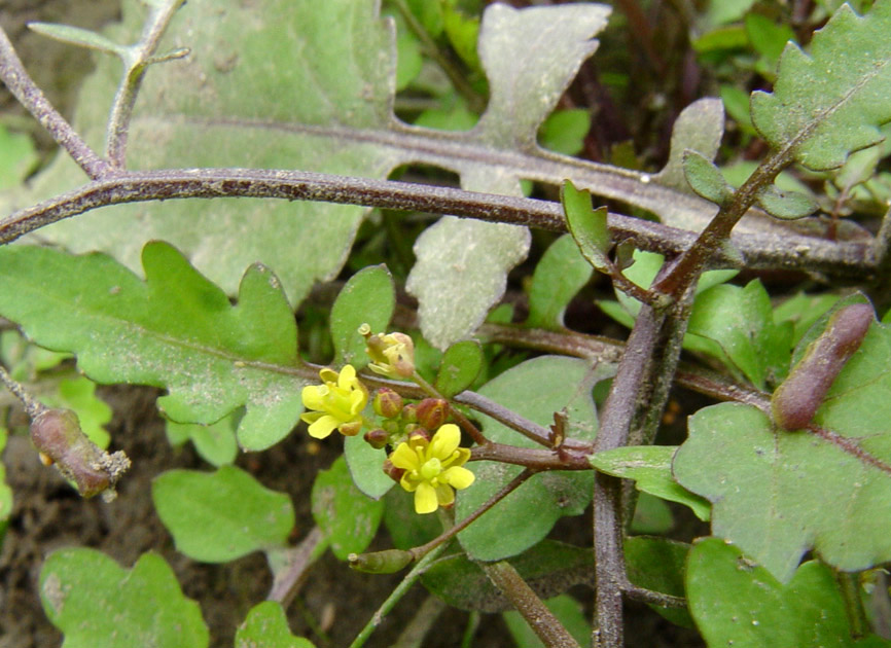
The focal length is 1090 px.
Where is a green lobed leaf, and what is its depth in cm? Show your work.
Location: (542, 488)
Edges: (493, 560), (567, 358)
Apparent size = √((567 − 493)² + (560 − 358)²) = 215 px
Actual size ≈ 1.4 cm
Depth = focal length × actual size ÷ apparent size = 1090 × 1.4 ÷ 215 = 7.1 cm
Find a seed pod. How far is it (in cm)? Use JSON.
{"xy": [820, 367], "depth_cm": 6.8}
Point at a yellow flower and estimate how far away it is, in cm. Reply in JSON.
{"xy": [433, 468], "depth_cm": 6.3}
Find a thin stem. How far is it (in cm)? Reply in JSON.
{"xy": [472, 515], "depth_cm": 6.9}
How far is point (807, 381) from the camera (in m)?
0.07
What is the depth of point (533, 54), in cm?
9.4
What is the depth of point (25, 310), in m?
0.07
